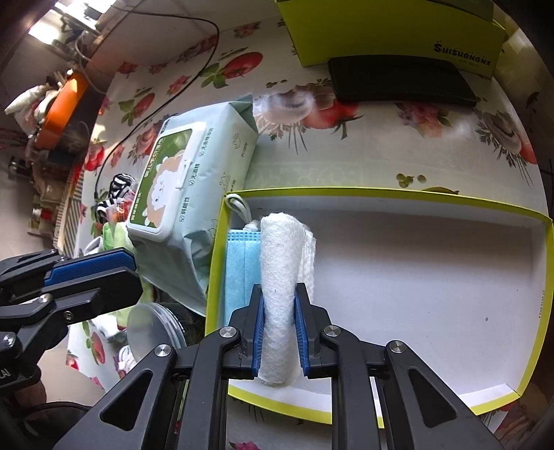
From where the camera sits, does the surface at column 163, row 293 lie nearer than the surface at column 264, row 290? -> no
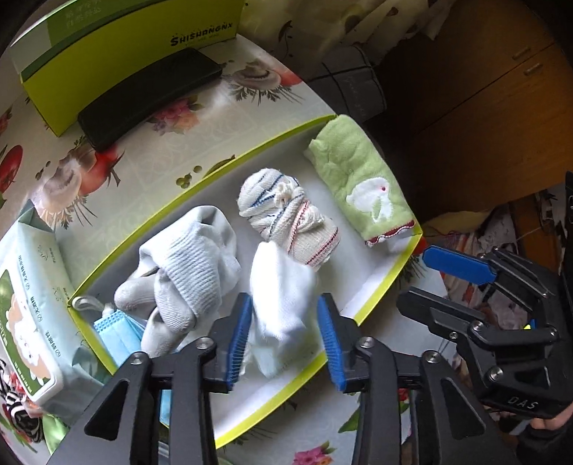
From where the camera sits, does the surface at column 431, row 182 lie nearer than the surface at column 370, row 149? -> no
